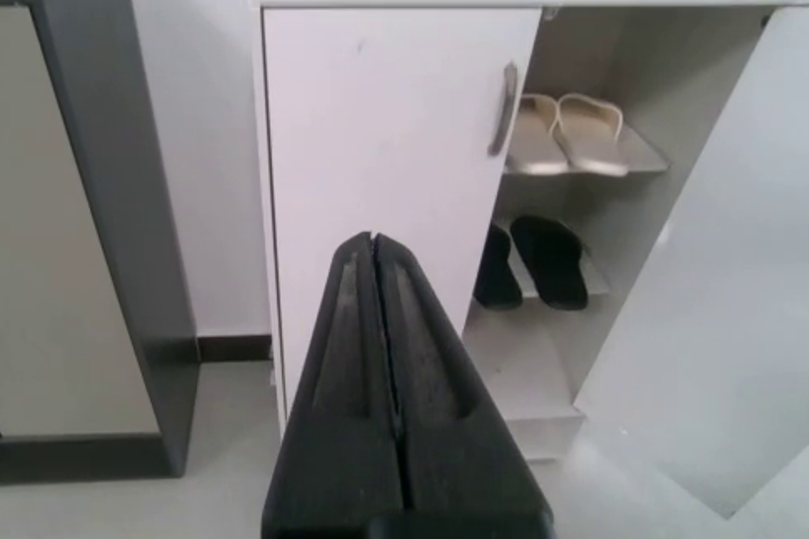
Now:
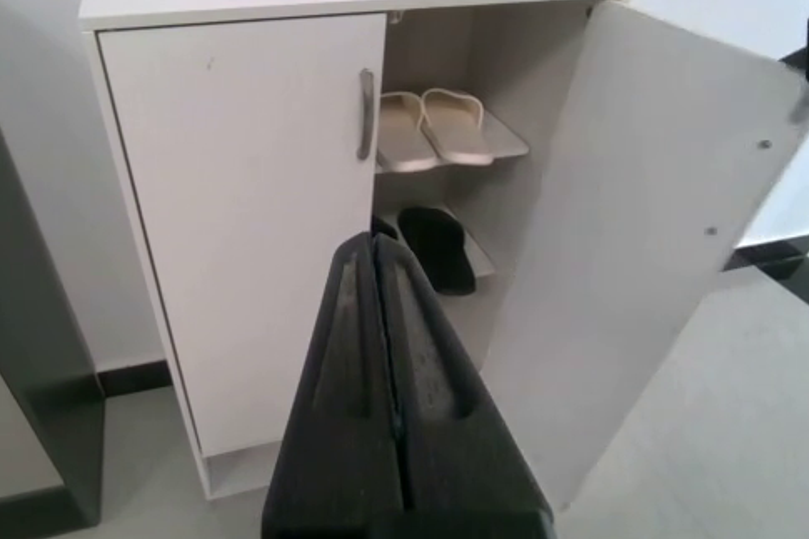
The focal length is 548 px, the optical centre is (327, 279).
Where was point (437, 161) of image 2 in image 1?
[567, 167]
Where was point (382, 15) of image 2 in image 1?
[537, 11]
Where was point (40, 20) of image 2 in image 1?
[200, 0]
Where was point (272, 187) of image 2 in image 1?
[400, 174]
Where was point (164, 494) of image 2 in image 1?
[245, 462]
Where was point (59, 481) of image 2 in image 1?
[156, 429]
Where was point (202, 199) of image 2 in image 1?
[332, 178]
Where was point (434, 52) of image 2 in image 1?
[575, 58]
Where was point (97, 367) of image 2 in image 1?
[198, 332]
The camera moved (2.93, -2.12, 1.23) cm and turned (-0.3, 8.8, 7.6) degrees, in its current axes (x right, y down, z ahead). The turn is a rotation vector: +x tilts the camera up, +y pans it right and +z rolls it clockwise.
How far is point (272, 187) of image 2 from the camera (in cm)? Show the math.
Same point in image 1: (400, 174)
Lens distortion: small
Corrected for the turn = (400, 174) rotated by (0.3, -8.8, -7.6) degrees = (301, 169)
Parallax in x = 301 - 272 = 29 px
Pixels from centre = 301 - 327 = -26 px
Depth = (focal length * move right - pixels from centre * move ahead) / parallax = (548 * 2.93 - (-26) * 1.23) / 29 = (1605.64 - (-31.98)) / 29 = 1637.62 / 29 = 56.5 cm
